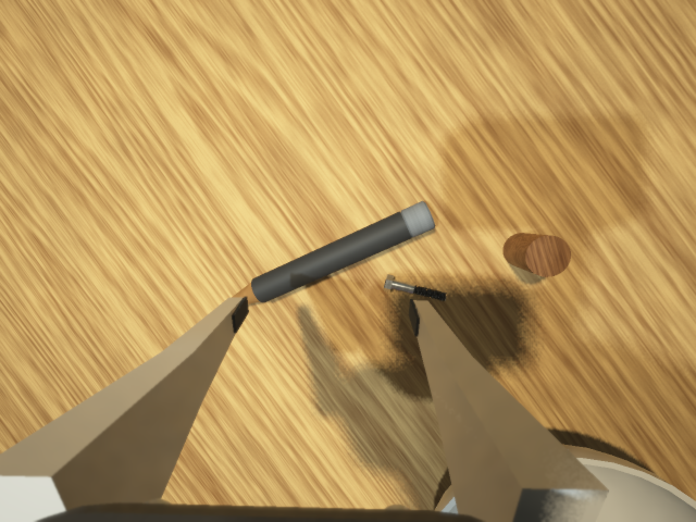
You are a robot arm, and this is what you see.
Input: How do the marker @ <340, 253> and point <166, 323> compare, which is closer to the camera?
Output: marker @ <340, 253>
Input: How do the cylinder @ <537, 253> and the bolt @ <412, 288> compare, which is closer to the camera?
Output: cylinder
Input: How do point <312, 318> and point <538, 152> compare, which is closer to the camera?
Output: point <538, 152>
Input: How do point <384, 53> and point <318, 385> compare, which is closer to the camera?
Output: point <384, 53>
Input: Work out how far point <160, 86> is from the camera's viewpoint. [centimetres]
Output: 22
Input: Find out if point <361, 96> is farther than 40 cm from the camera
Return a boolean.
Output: false
